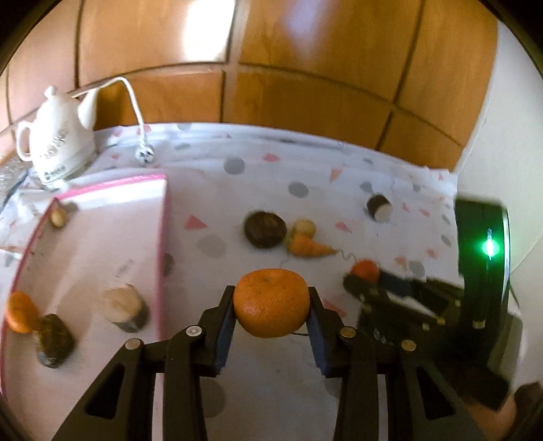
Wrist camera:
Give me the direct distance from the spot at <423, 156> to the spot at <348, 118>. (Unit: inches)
around 11.3 inches
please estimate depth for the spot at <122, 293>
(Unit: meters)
around 0.118 meters
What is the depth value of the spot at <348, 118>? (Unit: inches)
around 15.5 inches
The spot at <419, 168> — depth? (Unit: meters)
around 0.444 meters
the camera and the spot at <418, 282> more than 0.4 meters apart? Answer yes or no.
no
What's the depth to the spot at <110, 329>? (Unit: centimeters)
around 11.7 centimeters
